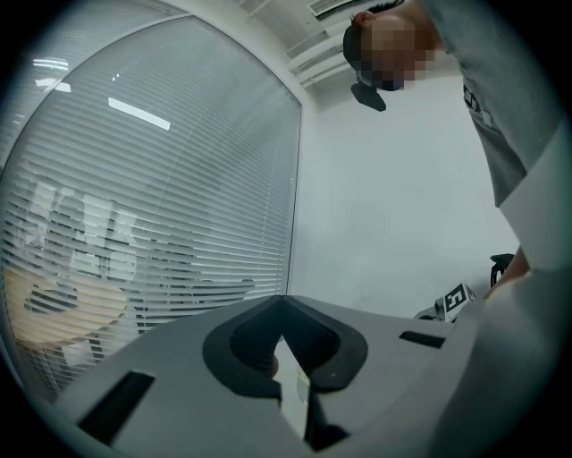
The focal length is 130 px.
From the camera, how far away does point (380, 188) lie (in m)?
0.637

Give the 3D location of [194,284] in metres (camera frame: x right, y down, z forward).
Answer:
(-0.284, 0.172, 0.352)

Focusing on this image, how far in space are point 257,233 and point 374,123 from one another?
1.090 metres

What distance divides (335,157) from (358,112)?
0.540 meters

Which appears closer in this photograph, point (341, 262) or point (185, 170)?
point (185, 170)

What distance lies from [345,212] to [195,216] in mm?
696

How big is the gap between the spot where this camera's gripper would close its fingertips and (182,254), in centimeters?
38.7

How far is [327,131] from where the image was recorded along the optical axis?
93.4 centimetres

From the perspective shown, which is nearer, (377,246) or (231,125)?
(231,125)

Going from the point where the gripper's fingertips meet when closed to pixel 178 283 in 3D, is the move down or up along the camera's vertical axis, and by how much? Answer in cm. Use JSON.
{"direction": "down", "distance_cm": 10.4}

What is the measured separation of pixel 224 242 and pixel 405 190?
87.5cm

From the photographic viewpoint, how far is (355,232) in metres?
0.662

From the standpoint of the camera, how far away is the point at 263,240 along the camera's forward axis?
58.7 cm

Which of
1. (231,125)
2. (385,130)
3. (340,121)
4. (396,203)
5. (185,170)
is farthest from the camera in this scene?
(340,121)

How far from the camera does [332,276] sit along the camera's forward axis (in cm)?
67.3

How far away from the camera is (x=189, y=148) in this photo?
34.7 cm

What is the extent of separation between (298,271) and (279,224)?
11.15 inches

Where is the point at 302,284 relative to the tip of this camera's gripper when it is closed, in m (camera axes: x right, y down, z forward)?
(0.081, 0.258, 0.608)

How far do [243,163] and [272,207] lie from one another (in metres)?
0.240

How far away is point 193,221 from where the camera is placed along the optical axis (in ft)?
1.204

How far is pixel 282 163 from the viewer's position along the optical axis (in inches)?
28.29

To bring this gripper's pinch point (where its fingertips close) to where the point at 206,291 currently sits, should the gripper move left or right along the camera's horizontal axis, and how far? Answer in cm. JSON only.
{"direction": "left", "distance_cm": 26.8}

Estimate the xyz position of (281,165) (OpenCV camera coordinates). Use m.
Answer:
(-0.026, -0.355, 0.713)

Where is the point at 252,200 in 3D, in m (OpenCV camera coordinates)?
(-0.144, -0.120, 0.552)

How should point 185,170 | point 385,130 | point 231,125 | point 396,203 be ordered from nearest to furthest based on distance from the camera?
1. point 185,170
2. point 231,125
3. point 396,203
4. point 385,130

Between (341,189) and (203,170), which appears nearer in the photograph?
(203,170)

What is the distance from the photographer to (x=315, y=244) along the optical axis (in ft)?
2.439
